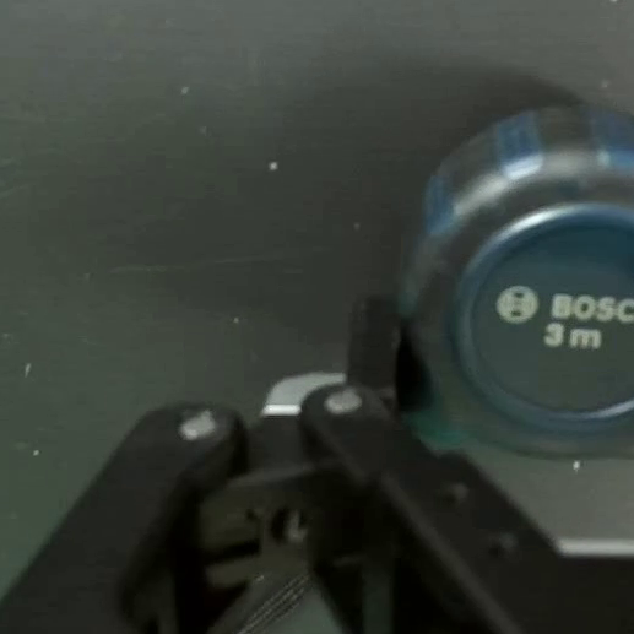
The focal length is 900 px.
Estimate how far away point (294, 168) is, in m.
0.177
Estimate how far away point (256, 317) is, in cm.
19.0
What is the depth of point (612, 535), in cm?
20.8
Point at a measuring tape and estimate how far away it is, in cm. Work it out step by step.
Location: (584, 269)
Edges: (544, 455), (625, 113)
Apparent size = √((625 − 544)² + (455 − 113)²) = 351 px
True size ≈ 5.9 cm
Depth = focal length × true size ÷ apparent size = 900 × 5.9 ÷ 351 = 15.1 cm
